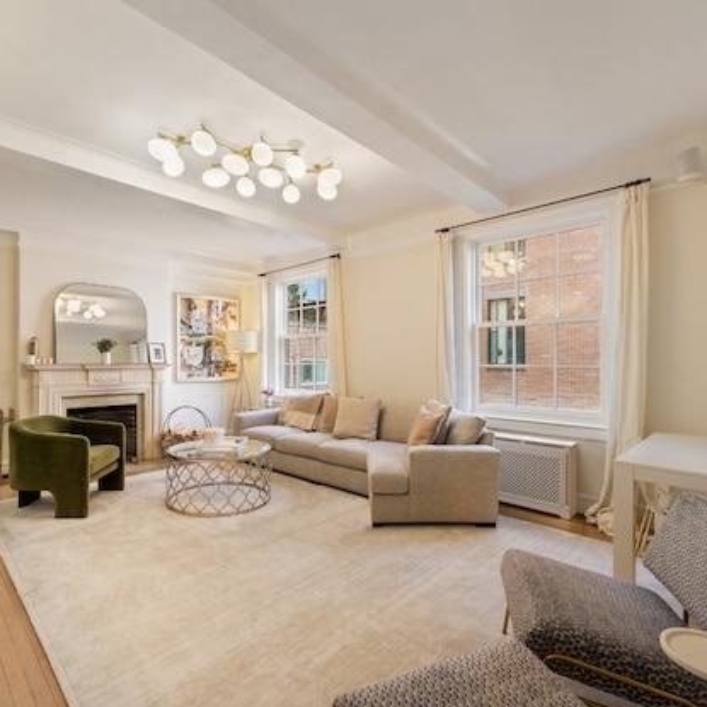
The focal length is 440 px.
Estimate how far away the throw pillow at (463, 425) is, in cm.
359.2
